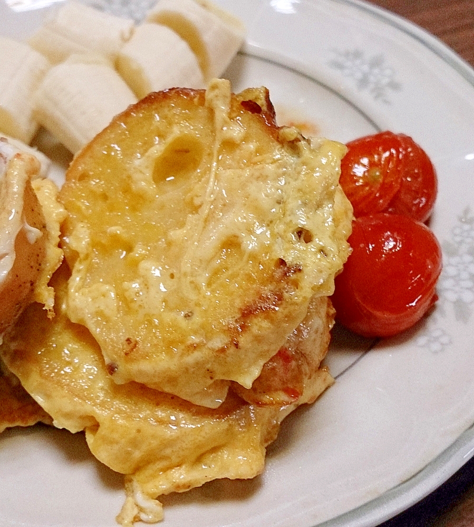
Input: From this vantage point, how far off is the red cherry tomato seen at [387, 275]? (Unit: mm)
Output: 213 mm
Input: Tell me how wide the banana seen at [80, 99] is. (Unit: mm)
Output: 25 mm
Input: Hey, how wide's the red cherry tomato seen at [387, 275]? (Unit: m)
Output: 0.031 m
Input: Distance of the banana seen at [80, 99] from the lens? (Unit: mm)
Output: 246 mm
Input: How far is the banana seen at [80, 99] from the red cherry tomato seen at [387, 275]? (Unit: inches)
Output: 3.9 in
